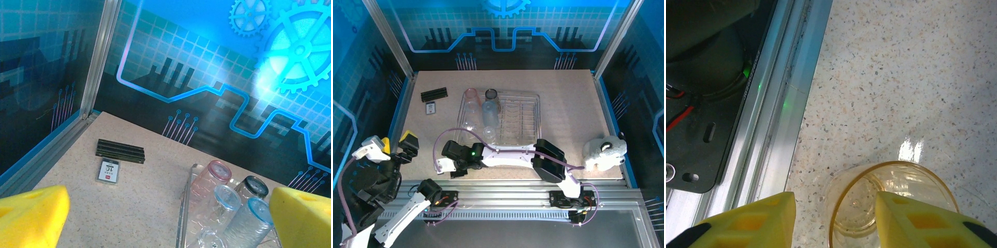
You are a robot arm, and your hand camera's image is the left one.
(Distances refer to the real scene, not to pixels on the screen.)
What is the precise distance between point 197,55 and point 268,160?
529mm

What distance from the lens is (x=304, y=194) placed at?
0.264 ft

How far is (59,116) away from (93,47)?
0.247 metres

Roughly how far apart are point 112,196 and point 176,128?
39.6 cm

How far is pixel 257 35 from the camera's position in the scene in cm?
63.7

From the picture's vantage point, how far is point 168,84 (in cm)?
74.0

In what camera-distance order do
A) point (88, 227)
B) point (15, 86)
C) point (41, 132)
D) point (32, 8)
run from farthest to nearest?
point (41, 132) → point (88, 227) → point (15, 86) → point (32, 8)

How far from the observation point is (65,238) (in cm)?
38.3

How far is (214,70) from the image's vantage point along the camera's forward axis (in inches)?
27.63

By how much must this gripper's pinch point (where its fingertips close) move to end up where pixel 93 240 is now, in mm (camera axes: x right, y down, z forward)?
(-145, 201, 308)

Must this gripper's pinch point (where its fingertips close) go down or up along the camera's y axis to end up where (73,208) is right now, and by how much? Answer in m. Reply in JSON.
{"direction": "down", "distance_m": 0.151}

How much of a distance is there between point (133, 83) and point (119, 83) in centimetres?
5.4

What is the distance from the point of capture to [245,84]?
0.713 meters

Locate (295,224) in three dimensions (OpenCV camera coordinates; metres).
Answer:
(0.049, 0.038, 0.076)

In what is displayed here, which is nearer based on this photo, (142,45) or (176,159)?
(142,45)

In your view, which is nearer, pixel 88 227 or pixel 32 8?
pixel 32 8

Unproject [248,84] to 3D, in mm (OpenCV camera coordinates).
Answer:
(295, -141, 712)

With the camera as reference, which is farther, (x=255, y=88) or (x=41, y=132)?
(x=255, y=88)

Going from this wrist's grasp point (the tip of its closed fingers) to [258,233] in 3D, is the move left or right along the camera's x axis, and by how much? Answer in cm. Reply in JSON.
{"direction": "right", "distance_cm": 19.1}

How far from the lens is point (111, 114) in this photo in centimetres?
81.5

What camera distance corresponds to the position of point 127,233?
0.439 meters

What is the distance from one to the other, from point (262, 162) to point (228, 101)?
322mm

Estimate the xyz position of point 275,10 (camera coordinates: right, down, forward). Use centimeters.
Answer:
(33.4, -34.2, 60.1)

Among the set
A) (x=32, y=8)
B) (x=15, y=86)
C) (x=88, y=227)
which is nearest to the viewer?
(x=32, y=8)

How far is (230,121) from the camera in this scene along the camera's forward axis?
2.567 ft

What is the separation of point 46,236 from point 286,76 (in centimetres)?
79.1

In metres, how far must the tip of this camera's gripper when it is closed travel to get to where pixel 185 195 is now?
0.455
